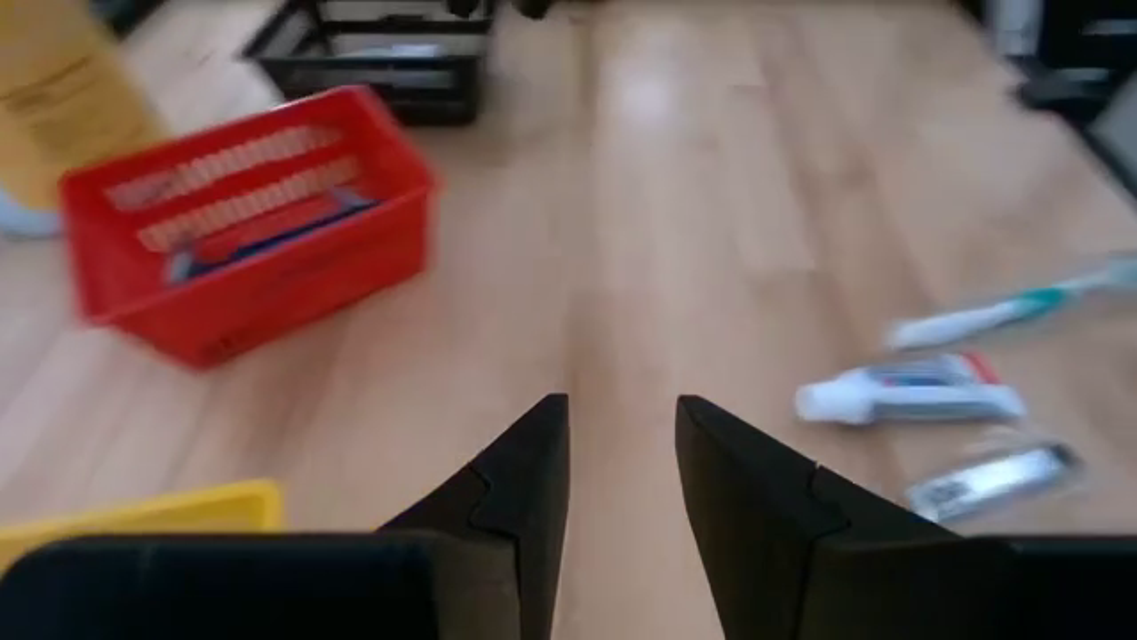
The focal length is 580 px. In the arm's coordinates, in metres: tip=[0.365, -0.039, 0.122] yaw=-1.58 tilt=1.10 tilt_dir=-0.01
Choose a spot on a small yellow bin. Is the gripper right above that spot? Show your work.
Small yellow bin: pixel (235, 507)
Where the gripper would land: (603, 624)
Offset right in the image: about -0.113 m
Offset up in the image: about 0.017 m
Image right, in the arm's axes = (cos(yaw), sin(yaw)) = (cos(-1.58), sin(-1.58)) = (-0.009, -1.000)
Image up, in the arm's axes = (-sin(yaw), cos(yaw)) = (1.000, -0.009)
Move = offset right * image right + offset up * image up = -0.113 * (-0.009, -1.000) + 0.017 * (1.000, -0.009) = (0.018, 0.113) m
New position = tip + move = (0.365, -0.039) + (0.018, 0.113) = (0.383, 0.074) m
Distance to move = sqrt(0.018^2 + 0.113^2) = 0.114 m
Lined up (within 0.02 m)? 0.114 >= 0.02, so no
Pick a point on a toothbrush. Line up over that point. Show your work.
Toothbrush: pixel (942, 329)
Where the gripper would land: (603, 624)
Offset right in the image: about 0.167 m
Offset up in the image: about 0.124 m
Image right, in the arm's axes = (cos(yaw), sin(yaw)) = (cos(-1.58), sin(-1.58)) = (-0.009, -1.000)
Image up, in the arm's axes = (-sin(yaw), cos(yaw)) = (1.000, -0.009)
Move = offset right * image right + offset up * image up = 0.167 * (-0.009, -1.000) + 0.124 * (1.000, -0.009) = (0.122, -0.168) m
New position = tip + move = (0.365, -0.039) + (0.122, -0.168) = (0.487, -0.207) m
Distance to move = sqrt(0.122^2 + (-0.168)^2) = 0.208 m
Lined up before the move (within 0.02 m)? 0.208 >= 0.02, so no
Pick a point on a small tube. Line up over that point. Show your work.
Small tube: pixel (946, 388)
Where the gripper would land: (603, 624)
Offset right in the image: about 0.151 m
Offset up in the image: about 0.087 m
Image right, in the arm's axes = (cos(yaw), sin(yaw)) = (cos(-1.58), sin(-1.58)) = (-0.009, -1.000)
Image up, in the arm's axes = (-sin(yaw), cos(yaw)) = (1.000, -0.009)
Move = offset right * image right + offset up * image up = 0.151 * (-0.009, -1.000) + 0.087 * (1.000, -0.009) = (0.086, -0.152) m
New position = tip + move = (0.365, -0.039) + (0.086, -0.152) = (0.451, -0.191) m
Distance to move = sqrt(0.086^2 + (-0.152)^2) = 0.175 m
Lined up before the move (within 0.02 m)? 0.175 >= 0.02, so no
